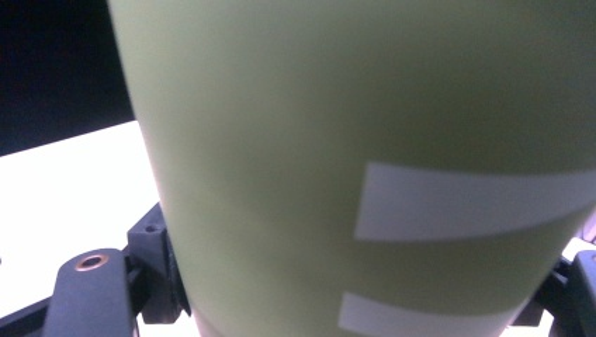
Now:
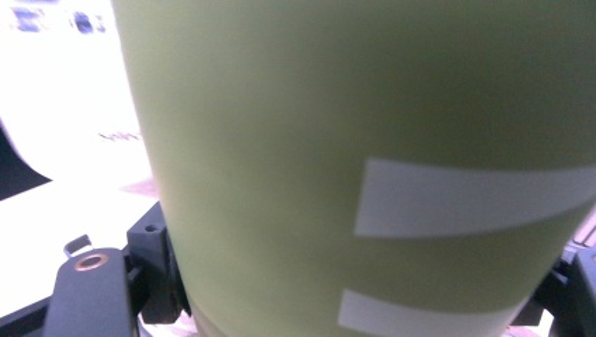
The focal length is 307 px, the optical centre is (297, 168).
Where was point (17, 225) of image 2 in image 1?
[101, 150]
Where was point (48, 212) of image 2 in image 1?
[122, 144]
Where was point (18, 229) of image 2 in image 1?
[102, 153]
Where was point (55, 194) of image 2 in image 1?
[125, 133]
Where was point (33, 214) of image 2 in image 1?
[111, 144]
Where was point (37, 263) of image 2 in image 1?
[120, 173]
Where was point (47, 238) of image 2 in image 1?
[124, 159]
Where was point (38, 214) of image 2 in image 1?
[115, 144]
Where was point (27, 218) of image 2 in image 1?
[107, 146]
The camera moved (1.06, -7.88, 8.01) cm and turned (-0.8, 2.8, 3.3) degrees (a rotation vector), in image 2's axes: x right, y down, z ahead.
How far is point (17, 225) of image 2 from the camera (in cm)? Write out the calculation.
In image 1: (101, 150)
Lens distortion: small
Without the rotation = (101, 150) rotated by (0.8, -2.8, -3.3) degrees = (78, 157)
Shift in y = 157 - 225 = -68 px
Pixels from centre = 157 - 168 = -11 px
Depth = (focal length * move down - pixels from centre * move ahead) / shift = (307 * (-7.88) - (-11) * 8.01) / (-68) = (-2419.16 - (-88.11)) / (-68) = -2331.05 / (-68) = 34.3 cm
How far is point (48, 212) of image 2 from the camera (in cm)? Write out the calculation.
In image 1: (122, 144)
Lens distortion: small
Without the rotation = (122, 144) rotated by (0.8, -2.8, -3.3) degrees = (100, 150)
Shift in y = 150 - 212 = -62 px
Pixels from centre = 150 - 168 = -18 px
Depth = (focal length * move down - pixels from centre * move ahead) / shift = (307 * (-7.88) - (-18) * 8.01) / (-62) = (-2419.16 - (-144.18)) / (-62) = -2274.98 / (-62) = 36.7 cm
